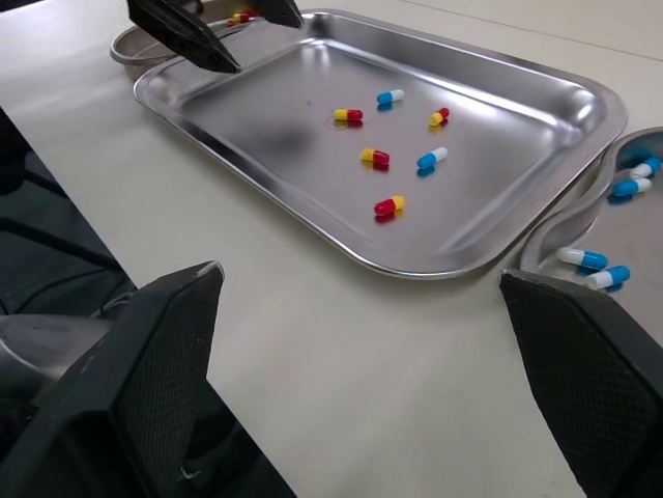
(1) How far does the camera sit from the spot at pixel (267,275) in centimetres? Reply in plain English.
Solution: I'd say 21.0 centimetres.
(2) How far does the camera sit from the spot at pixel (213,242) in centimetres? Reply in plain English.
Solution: I'd say 23.0 centimetres.
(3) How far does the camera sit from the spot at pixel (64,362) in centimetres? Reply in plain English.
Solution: I'd say 33.9 centimetres.
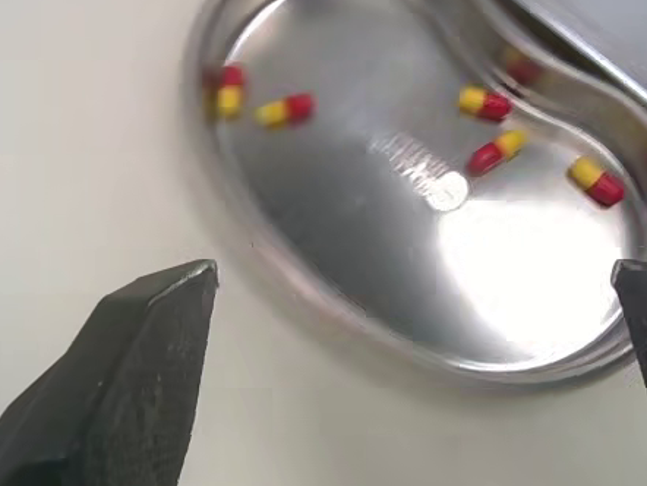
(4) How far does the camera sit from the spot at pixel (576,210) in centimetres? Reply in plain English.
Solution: I'd say 19.0 centimetres.
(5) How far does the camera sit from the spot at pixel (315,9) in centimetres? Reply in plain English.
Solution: I'd say 21.2 centimetres.
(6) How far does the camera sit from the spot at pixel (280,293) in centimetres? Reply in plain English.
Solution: I'd say 18.1 centimetres.
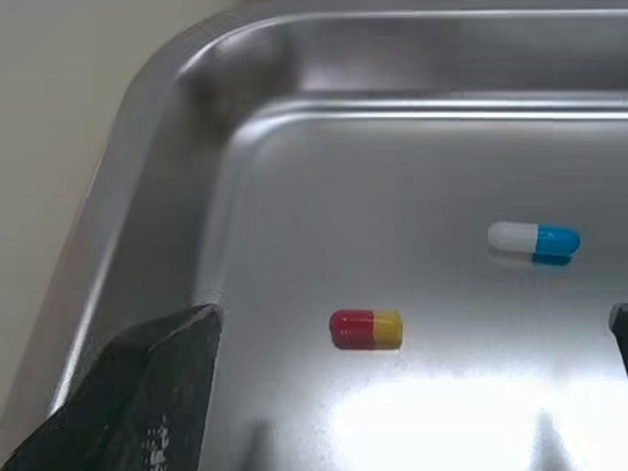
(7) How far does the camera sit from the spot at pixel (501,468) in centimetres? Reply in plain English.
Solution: I'd say 11.8 centimetres.
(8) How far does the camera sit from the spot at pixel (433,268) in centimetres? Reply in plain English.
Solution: I'd say 15.2 centimetres.
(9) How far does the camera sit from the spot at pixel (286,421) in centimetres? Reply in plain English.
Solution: I'd say 13.3 centimetres.
